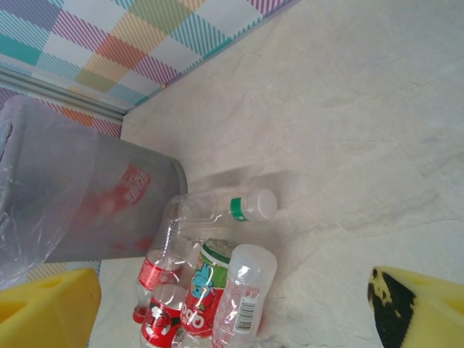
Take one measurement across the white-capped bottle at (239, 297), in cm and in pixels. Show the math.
Real span ≈ 4.8 cm
Opposite edges: (224, 293), (263, 304)
Apparent span = √((263 - 224)² + (304 - 293)²) = 41 px
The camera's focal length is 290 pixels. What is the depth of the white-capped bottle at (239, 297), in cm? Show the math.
Distance = focal length × real span / apparent span = 290 × 4.8 / 41 = 34.0 cm
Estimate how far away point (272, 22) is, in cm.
46.5
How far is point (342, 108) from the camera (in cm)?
34.0
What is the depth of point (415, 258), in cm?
25.6
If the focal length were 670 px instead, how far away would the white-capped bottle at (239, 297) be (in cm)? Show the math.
Distance = focal length × real span / apparent span = 670 × 4.8 / 41 = 78.4 cm
